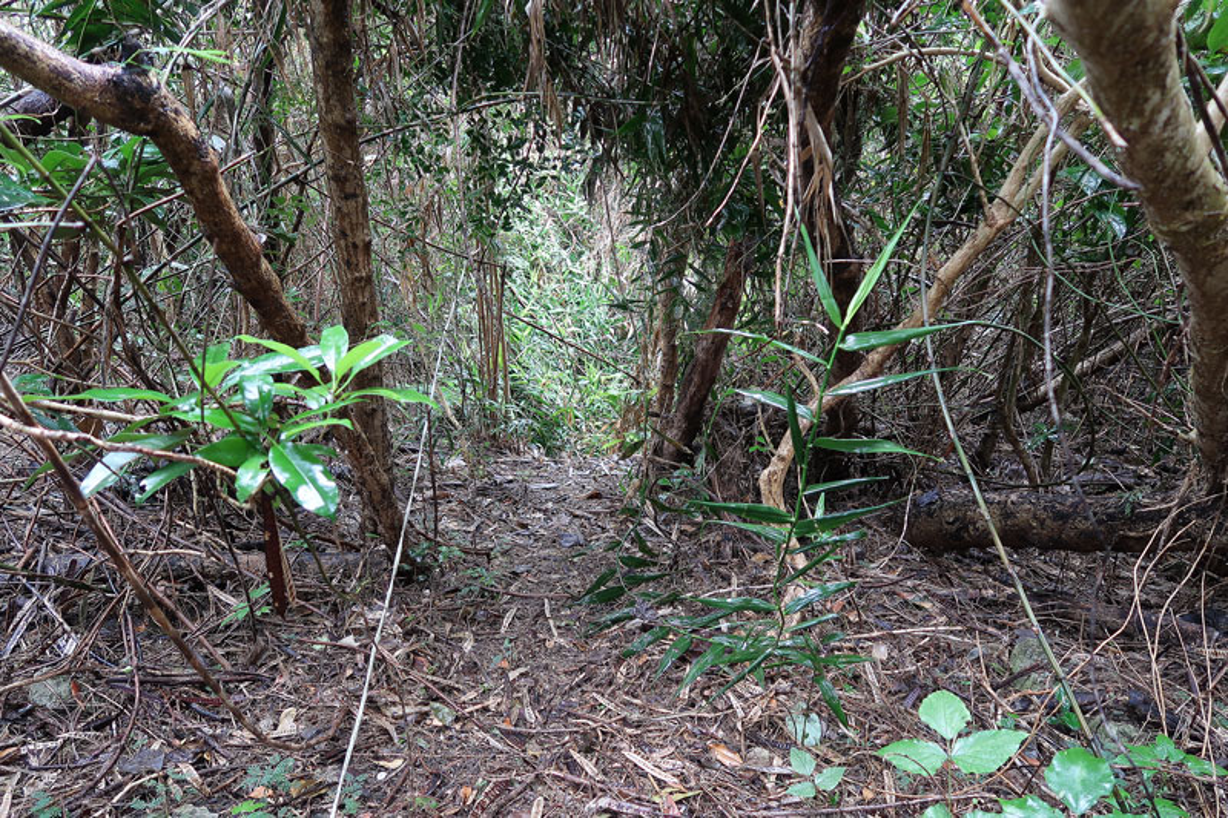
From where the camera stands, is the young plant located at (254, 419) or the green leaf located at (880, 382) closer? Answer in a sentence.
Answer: Between the young plant located at (254, 419) and the green leaf located at (880, 382), the one closer to the camera is the young plant.
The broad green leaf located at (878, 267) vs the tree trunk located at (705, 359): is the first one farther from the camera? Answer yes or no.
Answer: No
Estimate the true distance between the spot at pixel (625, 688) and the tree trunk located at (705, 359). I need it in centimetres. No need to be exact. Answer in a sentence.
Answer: The distance of the spot at pixel (625, 688) from the tree trunk located at (705, 359) is about 103 centimetres.
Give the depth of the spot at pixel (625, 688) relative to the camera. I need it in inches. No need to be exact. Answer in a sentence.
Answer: The spot at pixel (625, 688) sits 64 inches from the camera.
